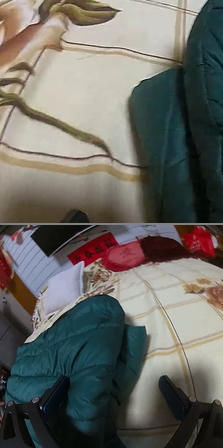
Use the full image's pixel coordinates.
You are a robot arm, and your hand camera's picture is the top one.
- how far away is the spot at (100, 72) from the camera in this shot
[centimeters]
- I'd say 18.2 centimeters.
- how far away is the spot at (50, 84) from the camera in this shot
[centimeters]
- I'd say 17.1 centimeters.
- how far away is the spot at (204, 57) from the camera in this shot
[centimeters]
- I'd say 13.3 centimeters.
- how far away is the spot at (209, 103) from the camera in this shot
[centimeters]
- I'd say 11.4 centimeters.
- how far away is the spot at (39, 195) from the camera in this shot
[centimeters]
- I'd say 12.4 centimeters.
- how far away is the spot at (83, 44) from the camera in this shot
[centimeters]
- I'd say 20.0 centimeters.
